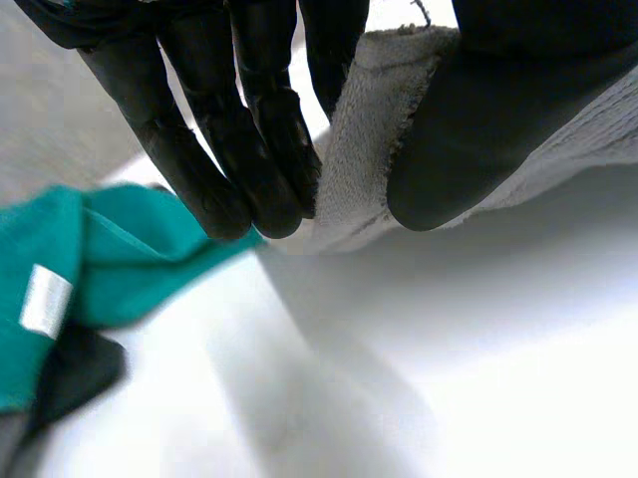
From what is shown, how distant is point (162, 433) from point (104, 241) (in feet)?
0.564

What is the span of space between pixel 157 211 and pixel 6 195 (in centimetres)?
40.1

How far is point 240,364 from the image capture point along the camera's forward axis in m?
0.277

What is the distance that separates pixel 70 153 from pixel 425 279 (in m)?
0.607

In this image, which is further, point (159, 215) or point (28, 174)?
point (28, 174)

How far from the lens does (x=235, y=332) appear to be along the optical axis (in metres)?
0.296

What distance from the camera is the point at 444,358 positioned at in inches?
8.80

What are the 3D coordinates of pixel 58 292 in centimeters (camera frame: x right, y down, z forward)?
(-19.4, 3.7, 28.8)

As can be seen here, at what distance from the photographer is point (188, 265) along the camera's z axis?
0.359 meters

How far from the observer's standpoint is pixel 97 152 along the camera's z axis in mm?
635

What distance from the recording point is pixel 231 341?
292mm

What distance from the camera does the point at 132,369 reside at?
1.017 feet

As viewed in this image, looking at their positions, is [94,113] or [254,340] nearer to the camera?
[254,340]

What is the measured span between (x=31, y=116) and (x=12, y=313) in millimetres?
421

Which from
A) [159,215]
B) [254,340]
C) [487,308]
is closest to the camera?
[487,308]

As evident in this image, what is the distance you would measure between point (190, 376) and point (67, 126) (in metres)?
0.506

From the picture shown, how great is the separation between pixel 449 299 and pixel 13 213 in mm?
364

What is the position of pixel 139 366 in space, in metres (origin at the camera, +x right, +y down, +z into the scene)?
(-0.144, 0.099, 0.310)

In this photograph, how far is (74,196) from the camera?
34.5cm

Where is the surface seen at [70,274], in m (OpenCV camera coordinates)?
(-0.200, 0.026, 0.311)

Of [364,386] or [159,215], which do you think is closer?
[364,386]

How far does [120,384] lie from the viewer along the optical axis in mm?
303

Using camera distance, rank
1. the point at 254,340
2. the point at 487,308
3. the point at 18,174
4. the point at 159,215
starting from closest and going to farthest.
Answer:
the point at 487,308 < the point at 254,340 < the point at 159,215 < the point at 18,174
